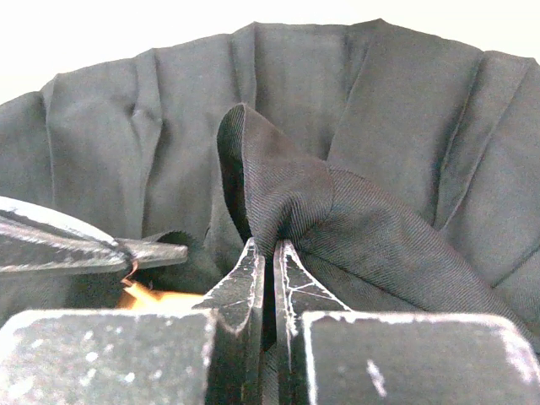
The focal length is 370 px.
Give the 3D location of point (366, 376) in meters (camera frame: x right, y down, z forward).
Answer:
(0.008, 0.015, 0.031)

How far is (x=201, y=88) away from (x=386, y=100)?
15.3 cm

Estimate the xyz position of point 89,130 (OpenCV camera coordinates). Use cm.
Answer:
(-15.0, -6.0, 30.3)

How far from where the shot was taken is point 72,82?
32.4 centimetres

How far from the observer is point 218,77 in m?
0.312

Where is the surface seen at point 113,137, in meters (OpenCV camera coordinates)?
(-0.129, -0.053, 0.301)

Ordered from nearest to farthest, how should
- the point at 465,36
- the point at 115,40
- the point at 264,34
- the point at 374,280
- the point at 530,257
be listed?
1. the point at 374,280
2. the point at 530,257
3. the point at 465,36
4. the point at 264,34
5. the point at 115,40

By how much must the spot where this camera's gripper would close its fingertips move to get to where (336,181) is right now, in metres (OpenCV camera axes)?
(0.028, -0.026, 0.007)

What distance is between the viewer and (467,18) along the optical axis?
11.23 inches

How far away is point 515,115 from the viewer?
0.258 meters

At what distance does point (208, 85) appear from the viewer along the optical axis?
310 mm

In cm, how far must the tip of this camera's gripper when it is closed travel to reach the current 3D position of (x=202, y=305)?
7.0

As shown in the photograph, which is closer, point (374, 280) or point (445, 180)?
point (374, 280)

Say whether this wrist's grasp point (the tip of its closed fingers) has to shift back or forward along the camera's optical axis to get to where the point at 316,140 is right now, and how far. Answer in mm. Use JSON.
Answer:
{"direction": "forward", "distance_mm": 143}

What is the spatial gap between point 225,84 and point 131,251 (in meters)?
0.222

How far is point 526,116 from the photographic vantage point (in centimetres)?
25.6

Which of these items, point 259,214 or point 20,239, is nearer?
point 20,239

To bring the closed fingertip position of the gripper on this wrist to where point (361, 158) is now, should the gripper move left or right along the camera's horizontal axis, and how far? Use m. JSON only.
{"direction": "right", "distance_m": 0.068}

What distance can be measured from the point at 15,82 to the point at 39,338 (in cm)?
41.9

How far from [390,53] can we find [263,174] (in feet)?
0.699

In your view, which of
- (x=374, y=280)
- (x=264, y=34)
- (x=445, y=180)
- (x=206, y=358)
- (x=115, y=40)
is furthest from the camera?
(x=115, y=40)

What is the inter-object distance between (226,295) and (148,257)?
0.046 meters

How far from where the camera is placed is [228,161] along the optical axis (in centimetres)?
16.3

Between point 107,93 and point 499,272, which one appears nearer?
point 499,272

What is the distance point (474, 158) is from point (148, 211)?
23.9cm

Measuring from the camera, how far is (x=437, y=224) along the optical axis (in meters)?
0.250

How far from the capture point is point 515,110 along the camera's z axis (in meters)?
0.258
